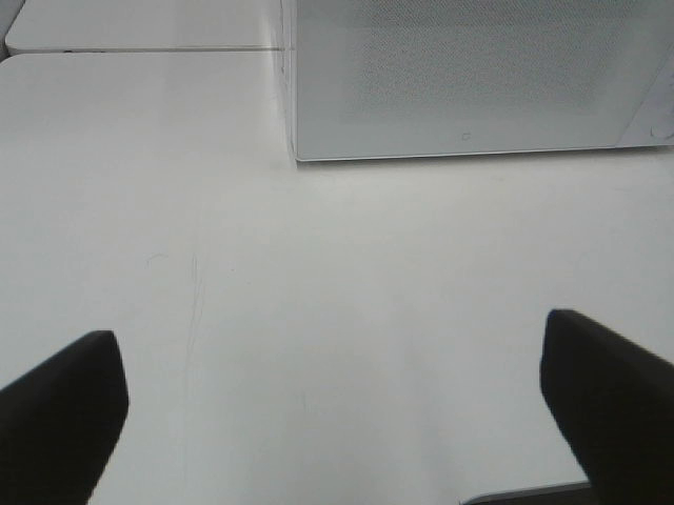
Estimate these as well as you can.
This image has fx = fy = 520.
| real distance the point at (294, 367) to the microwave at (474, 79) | 30.1cm |
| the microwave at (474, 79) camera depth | 47.8cm |
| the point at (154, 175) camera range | 52.9cm |
